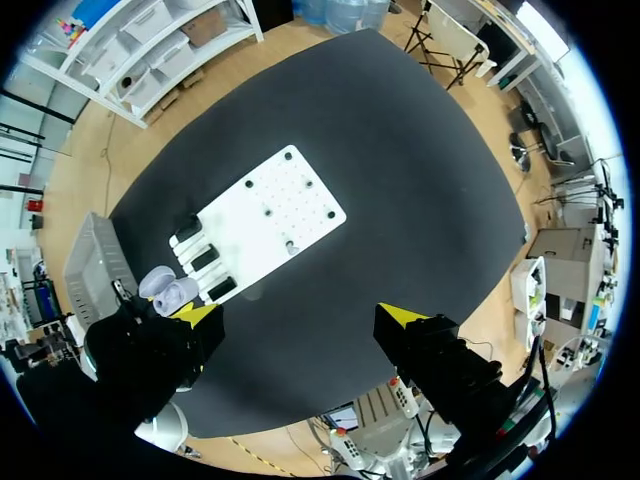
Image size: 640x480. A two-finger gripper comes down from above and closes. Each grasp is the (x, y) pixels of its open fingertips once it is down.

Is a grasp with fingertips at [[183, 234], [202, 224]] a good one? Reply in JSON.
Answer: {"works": false, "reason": "too_narrow"}

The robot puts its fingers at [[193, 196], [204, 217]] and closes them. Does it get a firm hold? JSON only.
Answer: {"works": false, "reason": "finger_hits_object"}

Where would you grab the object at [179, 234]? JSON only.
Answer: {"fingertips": [[188, 213], [191, 251]]}

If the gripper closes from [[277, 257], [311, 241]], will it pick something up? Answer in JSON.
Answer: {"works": true}

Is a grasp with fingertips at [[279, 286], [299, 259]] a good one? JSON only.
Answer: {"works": false, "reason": "finger_hits_object"}

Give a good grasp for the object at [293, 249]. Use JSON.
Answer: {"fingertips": [[283, 254], [301, 238]]}

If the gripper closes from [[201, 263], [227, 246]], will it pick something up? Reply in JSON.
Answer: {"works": false, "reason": "finger_hits_object"}

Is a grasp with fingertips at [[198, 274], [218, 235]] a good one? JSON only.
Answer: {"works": true}

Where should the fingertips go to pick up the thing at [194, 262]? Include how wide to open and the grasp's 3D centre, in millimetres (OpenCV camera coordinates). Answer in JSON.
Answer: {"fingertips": [[203, 247], [215, 267]], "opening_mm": 41, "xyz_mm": [-167, 42, 337]}

